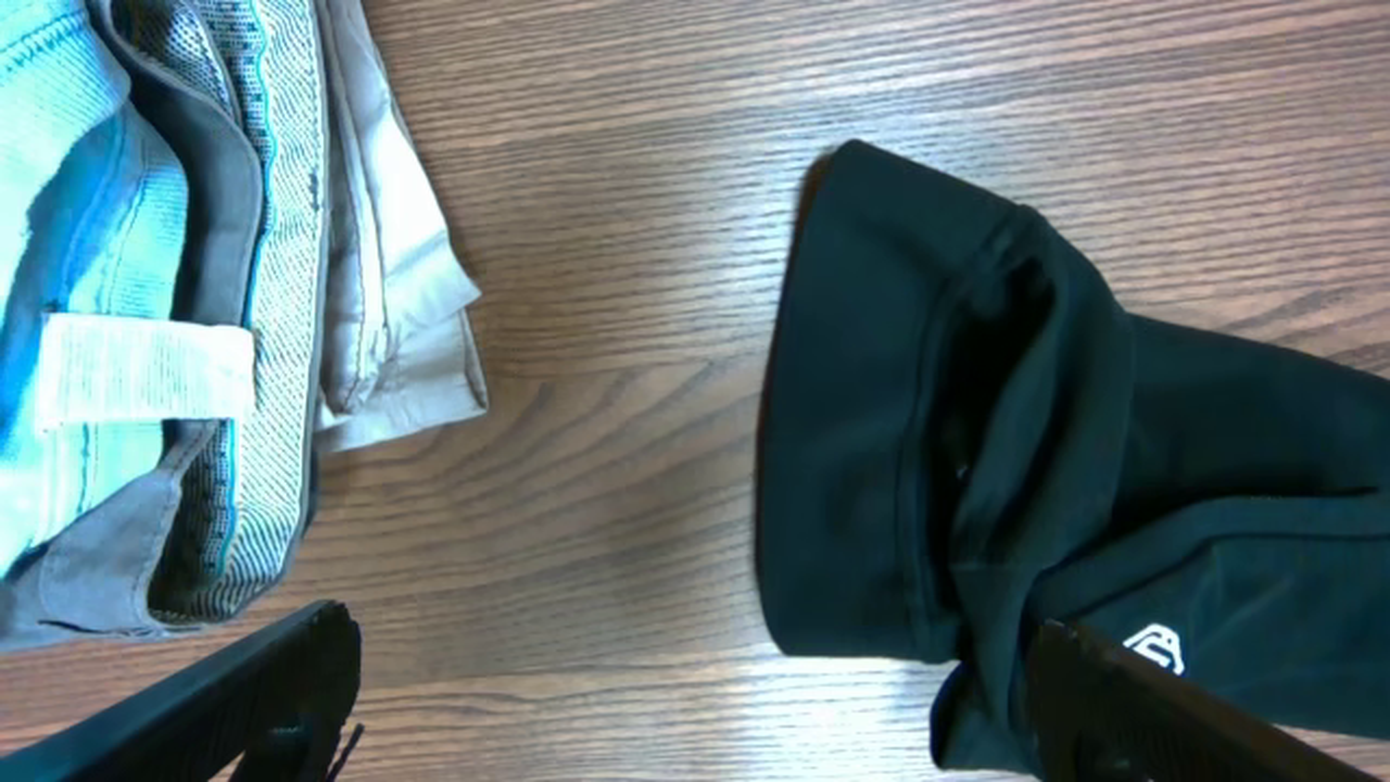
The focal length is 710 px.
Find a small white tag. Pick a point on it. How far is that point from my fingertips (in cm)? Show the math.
Where the fingertips would meet: pixel (690, 642), depth ≈ 9.5 cm
Small white tag: pixel (127, 368), depth ≈ 18.1 cm
Ahead = object depth − fingertip depth = 18.1 − 9.5 = 8.6 cm
Right of the fingertips ≈ -14.7 cm
Down from the fingertips ≈ -4.0 cm
Straight-line distance = √(ahead² + right² + down²) = √(8.6² + (-14.7)² + (-4.0)²) = 17.5 cm
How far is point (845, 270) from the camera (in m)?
0.258
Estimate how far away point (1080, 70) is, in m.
0.253
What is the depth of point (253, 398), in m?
0.210
